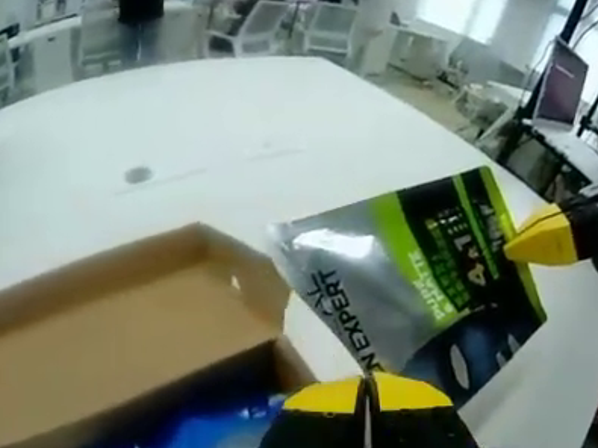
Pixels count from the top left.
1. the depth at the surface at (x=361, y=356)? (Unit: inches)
I'd estimate 5.2 inches.
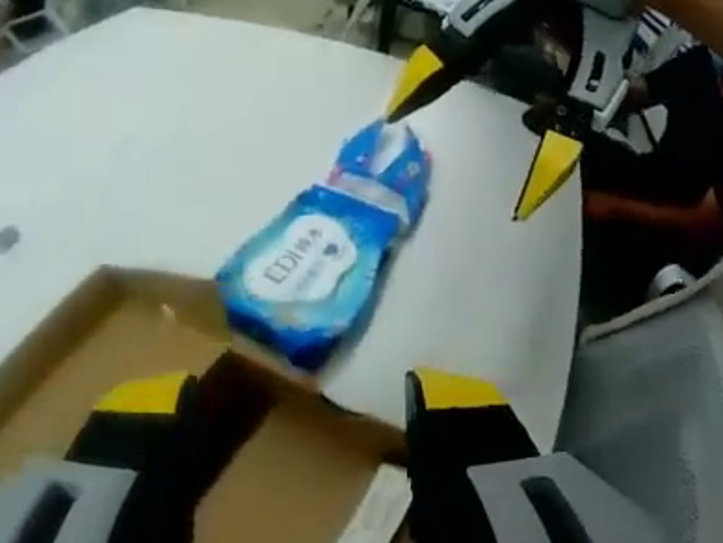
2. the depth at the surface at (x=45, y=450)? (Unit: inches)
I'd estimate 7.8 inches.
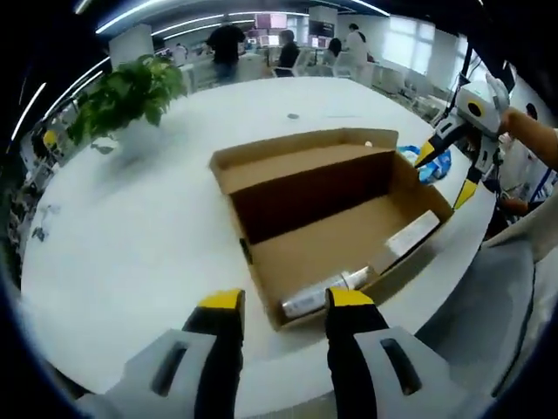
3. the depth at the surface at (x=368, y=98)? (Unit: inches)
I'd estimate 28.8 inches.
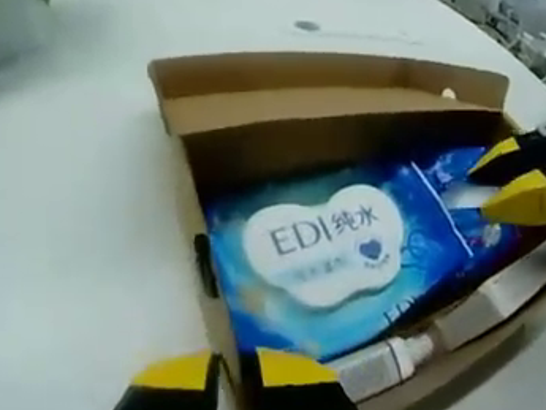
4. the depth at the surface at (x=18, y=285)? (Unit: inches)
I'd estimate 7.1 inches.
